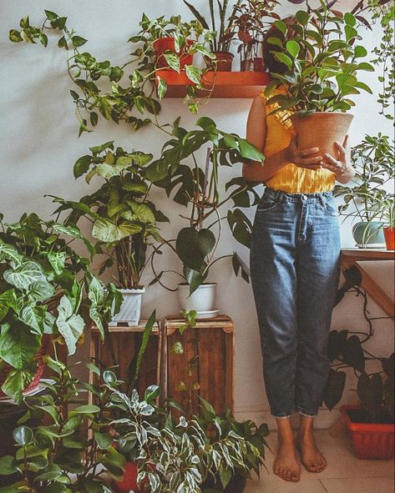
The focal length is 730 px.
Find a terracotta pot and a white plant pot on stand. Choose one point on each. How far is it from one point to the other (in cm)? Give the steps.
Terracotta pot: at (321, 130), depth ~ 273.3 cm
White plant pot on stand: at (200, 299), depth ~ 337.9 cm
Gap in the image plane ~ 81.8 cm
Depth gap = 337.9 - 273.3 = 64.6 cm
Distance = sqrt(gap in the image plane**2 + depth gap**2) = sqrt(81.8**2 + 64.6**2) = 104.2 cm
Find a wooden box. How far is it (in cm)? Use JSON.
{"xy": [200, 363], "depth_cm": 335.8}
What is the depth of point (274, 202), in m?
3.12
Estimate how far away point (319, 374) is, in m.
3.16
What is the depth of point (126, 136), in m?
3.56
